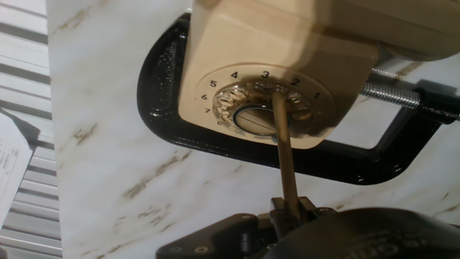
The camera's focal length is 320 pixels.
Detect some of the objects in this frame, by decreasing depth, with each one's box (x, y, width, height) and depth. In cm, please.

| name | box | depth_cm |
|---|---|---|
| white paper sheet | [0, 114, 32, 114] | 39.0 |
| black metal clamp | [137, 15, 323, 170] | 31.1 |
| beige rotary phone | [179, 0, 281, 149] | 19.8 |

